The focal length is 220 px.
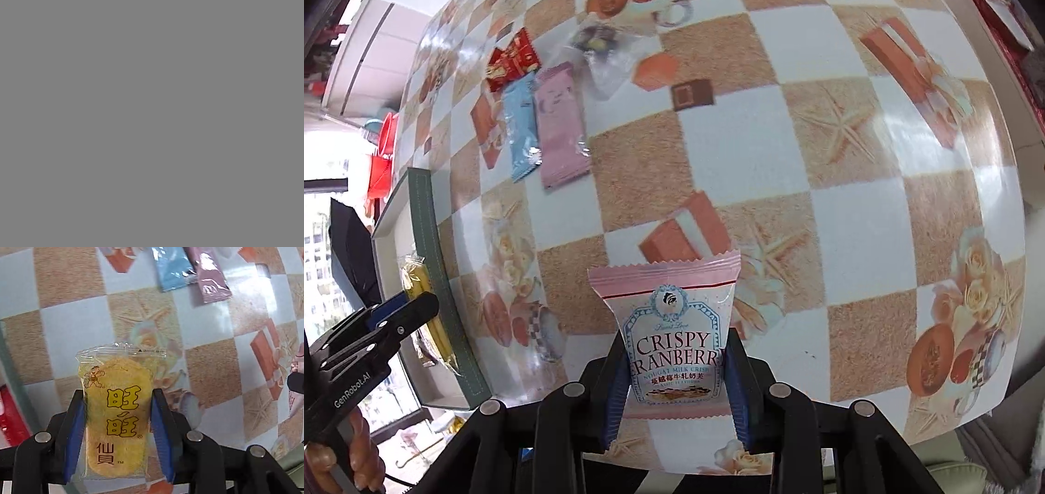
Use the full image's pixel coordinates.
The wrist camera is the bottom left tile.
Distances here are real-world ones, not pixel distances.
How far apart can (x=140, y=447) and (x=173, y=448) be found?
4.8cm

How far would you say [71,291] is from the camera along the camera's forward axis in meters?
0.209

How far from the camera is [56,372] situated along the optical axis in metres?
0.215

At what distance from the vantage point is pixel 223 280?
10.31 inches

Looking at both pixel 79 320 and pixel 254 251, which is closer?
pixel 79 320

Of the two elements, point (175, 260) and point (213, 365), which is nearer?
point (175, 260)

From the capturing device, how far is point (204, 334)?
263 mm

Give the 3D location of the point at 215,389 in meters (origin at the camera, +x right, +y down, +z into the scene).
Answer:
(0.085, 0.026, 0.280)

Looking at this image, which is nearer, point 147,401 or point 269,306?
point 147,401

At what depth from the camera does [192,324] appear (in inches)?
10.09

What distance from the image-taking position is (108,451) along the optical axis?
0.375 feet

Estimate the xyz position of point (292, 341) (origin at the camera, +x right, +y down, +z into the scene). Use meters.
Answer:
(0.250, -0.041, 0.321)

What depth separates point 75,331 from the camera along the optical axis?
217mm

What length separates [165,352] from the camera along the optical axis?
0.251 m

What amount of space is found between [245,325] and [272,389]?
122 mm

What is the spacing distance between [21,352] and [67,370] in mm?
55

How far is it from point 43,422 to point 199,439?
199 millimetres
